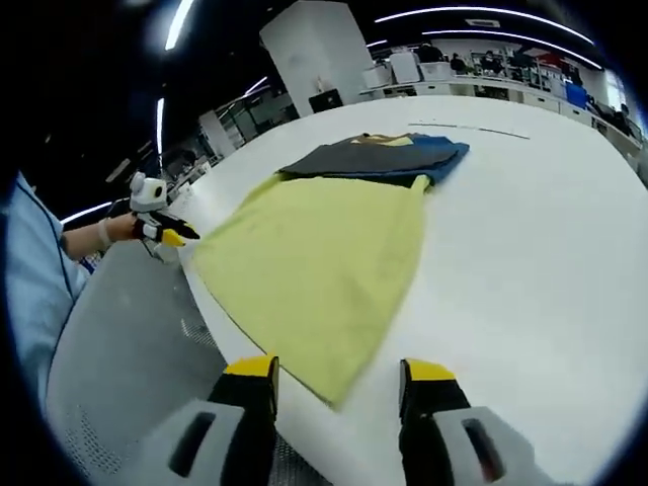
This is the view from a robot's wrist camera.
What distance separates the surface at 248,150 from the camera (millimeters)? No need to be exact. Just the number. 1051
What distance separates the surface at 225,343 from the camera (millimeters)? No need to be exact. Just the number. 173
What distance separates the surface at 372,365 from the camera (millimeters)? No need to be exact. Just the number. 122
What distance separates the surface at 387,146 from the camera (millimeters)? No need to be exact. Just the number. 328
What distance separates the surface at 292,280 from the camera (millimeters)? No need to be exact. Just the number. 195
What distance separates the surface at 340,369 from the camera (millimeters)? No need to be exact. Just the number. 125
